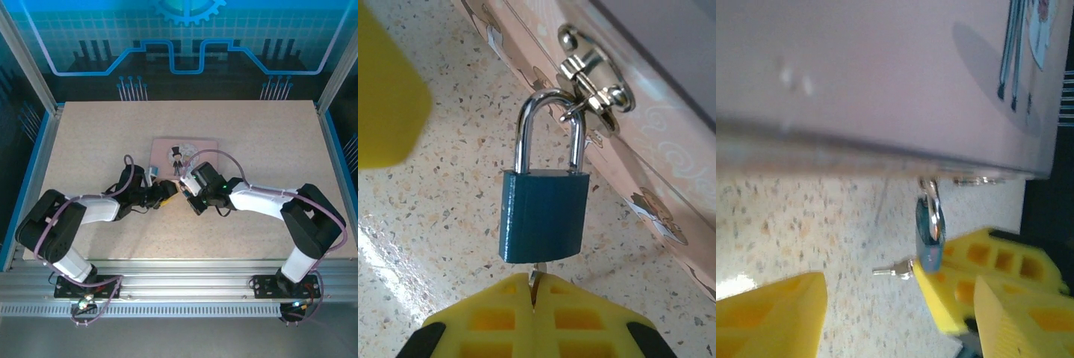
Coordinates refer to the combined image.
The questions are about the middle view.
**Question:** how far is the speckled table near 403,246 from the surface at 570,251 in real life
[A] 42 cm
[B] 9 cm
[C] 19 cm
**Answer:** B

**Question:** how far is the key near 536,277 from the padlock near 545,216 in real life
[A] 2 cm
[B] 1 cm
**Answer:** A

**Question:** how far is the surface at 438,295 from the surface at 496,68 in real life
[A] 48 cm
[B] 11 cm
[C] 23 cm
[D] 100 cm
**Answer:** B

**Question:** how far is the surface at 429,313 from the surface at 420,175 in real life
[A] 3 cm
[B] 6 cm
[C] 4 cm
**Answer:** B

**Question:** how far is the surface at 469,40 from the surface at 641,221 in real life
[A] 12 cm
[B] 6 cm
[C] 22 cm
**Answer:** A

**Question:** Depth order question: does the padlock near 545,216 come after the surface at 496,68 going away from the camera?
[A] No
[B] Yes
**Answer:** A

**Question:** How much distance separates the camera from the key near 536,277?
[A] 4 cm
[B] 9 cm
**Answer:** B

